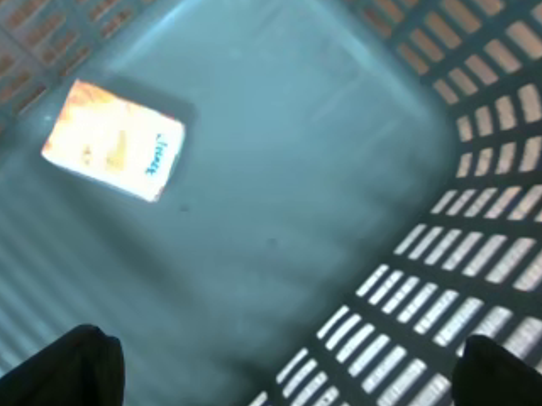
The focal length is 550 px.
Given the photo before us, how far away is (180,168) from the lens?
37.0 centimetres

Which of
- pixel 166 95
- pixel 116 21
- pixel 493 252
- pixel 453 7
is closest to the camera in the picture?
pixel 493 252

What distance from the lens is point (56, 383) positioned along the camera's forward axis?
3.06 inches

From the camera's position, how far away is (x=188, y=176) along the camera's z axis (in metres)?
0.371

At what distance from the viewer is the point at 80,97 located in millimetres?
343

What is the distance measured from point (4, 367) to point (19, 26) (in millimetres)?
212

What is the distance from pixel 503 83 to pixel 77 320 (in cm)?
29.8

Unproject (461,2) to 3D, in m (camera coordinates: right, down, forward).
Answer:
(0.104, -0.109, 0.290)

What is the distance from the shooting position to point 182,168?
1.216 feet

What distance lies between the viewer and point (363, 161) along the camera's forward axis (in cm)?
38.1

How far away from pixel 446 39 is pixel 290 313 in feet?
0.656

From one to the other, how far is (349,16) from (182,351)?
0.254 metres

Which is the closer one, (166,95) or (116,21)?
(116,21)

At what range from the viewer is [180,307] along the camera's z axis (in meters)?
0.366

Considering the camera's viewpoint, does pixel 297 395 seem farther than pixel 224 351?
No

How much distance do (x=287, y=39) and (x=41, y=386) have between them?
13.46 inches

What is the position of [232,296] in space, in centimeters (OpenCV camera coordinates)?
(-2.5, 6.1, 36.9)

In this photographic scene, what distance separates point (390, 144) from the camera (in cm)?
38.1

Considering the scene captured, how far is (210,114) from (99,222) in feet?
0.337

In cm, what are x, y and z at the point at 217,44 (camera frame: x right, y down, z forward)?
(-3.7, -11.1, 37.9)

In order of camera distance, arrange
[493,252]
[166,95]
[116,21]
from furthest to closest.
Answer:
[166,95] > [116,21] > [493,252]

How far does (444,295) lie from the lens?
0.268 meters

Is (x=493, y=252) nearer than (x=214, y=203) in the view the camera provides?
Yes
